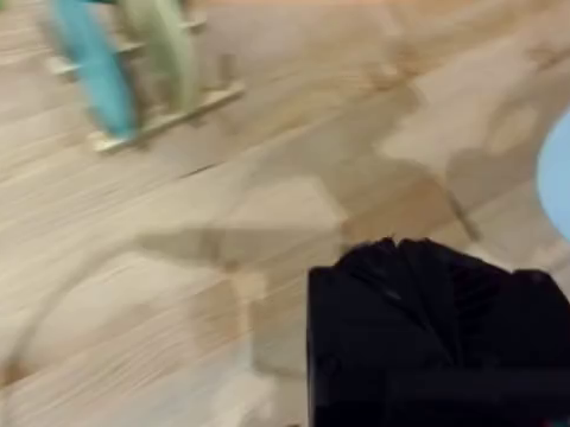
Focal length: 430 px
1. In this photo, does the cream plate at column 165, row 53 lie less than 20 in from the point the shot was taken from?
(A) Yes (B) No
(A) Yes
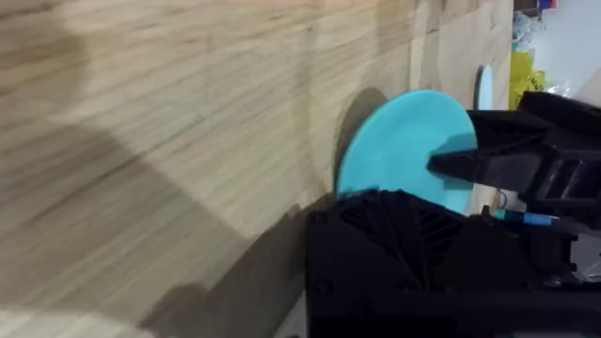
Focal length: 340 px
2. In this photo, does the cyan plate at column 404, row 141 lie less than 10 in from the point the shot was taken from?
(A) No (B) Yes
(B) Yes
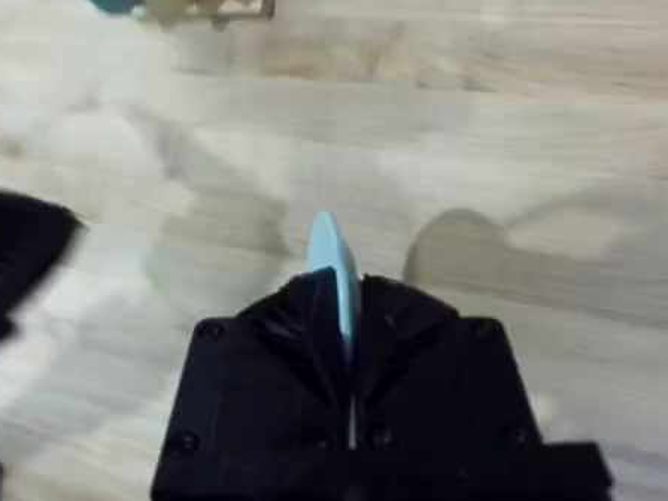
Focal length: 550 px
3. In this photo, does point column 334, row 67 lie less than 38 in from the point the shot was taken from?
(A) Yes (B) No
(A) Yes
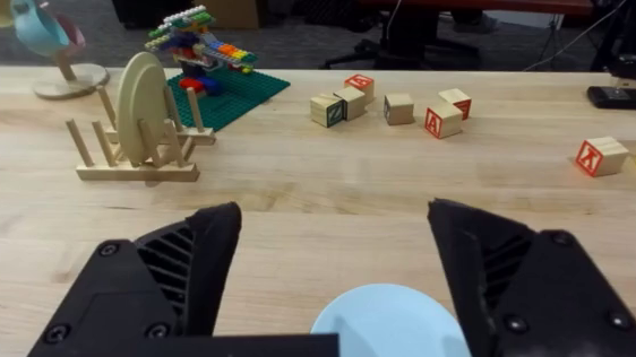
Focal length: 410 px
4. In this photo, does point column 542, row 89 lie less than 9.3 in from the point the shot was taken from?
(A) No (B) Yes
(A) No
